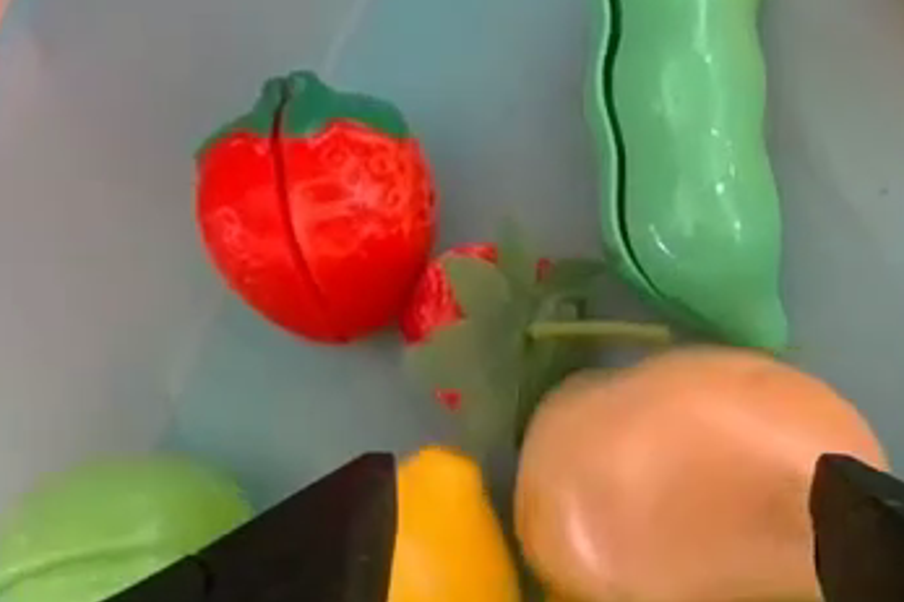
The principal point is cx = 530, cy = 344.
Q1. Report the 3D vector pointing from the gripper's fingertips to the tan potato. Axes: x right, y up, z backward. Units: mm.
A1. (11, 5, -13)

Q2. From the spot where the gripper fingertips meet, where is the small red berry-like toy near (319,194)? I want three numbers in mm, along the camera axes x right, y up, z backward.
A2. (-45, 44, -31)

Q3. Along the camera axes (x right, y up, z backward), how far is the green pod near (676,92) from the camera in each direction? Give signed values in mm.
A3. (24, 42, -139)

